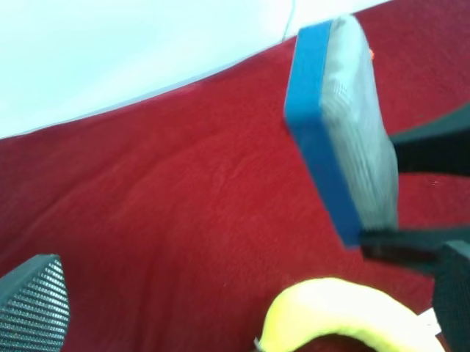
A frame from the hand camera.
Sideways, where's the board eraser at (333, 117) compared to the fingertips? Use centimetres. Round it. 3 centimetres right.
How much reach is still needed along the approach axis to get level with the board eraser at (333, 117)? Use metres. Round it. 0.06 metres.
